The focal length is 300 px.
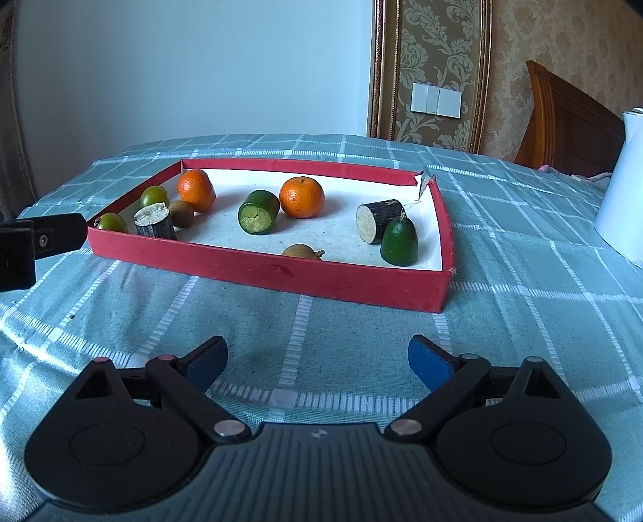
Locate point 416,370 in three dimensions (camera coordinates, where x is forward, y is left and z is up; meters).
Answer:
(0.121, -0.043, -0.045)

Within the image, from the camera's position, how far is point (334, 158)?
46.3 cm

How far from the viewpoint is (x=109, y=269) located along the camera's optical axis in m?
0.22

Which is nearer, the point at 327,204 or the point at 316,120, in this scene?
the point at 327,204

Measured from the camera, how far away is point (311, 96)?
776 mm

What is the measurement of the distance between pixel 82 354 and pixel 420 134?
92.3cm

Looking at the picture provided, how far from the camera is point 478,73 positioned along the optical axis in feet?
2.28

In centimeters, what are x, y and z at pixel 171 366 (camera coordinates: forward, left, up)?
(8.6, 4.8, -3.2)

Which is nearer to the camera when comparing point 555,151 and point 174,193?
point 174,193

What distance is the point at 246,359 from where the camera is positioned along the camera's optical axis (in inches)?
6.27

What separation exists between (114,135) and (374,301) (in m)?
0.98

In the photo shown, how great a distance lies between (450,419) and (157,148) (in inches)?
28.30

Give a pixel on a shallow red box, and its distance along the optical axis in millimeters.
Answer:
(257, 267), 191 millimeters

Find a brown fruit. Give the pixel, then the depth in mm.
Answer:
(302, 252), 199 mm

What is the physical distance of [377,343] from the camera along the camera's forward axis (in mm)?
170

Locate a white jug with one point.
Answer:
(621, 193)

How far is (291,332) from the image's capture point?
17.7cm

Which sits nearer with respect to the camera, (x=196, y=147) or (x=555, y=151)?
(x=196, y=147)

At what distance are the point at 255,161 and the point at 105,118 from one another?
0.78 metres

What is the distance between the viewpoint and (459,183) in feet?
1.32

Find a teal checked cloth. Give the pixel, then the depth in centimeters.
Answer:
(321, 361), 16.0 centimeters
